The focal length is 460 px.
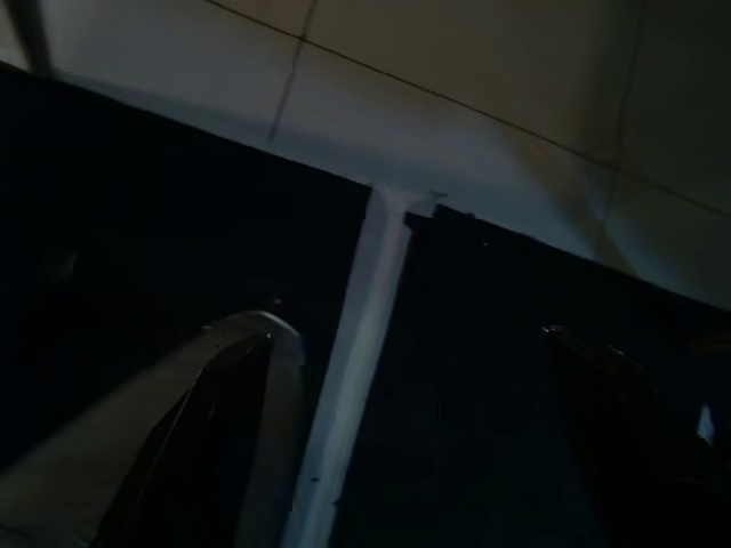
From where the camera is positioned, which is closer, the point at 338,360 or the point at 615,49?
the point at 338,360

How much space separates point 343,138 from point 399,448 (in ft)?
1.451

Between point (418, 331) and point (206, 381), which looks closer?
point (206, 381)

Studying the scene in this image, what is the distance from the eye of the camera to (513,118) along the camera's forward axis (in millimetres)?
769

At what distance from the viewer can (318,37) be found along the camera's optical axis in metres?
0.673

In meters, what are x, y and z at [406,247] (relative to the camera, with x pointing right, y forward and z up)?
(0.054, 0.673, 0.033)

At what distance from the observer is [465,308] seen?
68.7 centimetres

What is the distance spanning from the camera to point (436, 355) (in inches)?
26.38

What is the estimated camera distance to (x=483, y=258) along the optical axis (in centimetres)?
70.9

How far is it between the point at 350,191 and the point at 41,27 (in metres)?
0.417

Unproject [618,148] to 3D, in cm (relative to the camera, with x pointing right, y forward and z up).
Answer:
(44.6, 83.1, 21.6)

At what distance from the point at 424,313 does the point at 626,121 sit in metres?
0.535

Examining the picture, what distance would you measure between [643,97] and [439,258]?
0.526 meters

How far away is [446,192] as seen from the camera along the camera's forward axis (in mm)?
702

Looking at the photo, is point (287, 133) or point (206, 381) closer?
point (206, 381)

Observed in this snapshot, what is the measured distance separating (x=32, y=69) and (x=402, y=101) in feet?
1.569

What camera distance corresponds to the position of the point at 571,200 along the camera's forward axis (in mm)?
788

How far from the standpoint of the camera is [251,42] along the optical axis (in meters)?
0.647

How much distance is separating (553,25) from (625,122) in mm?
216

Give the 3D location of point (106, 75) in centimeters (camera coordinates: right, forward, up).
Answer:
(-33.2, 58.9, 24.6)

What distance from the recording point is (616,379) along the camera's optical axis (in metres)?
0.083

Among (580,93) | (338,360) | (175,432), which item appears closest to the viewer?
(175,432)

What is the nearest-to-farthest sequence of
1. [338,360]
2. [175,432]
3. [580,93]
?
[175,432]
[338,360]
[580,93]
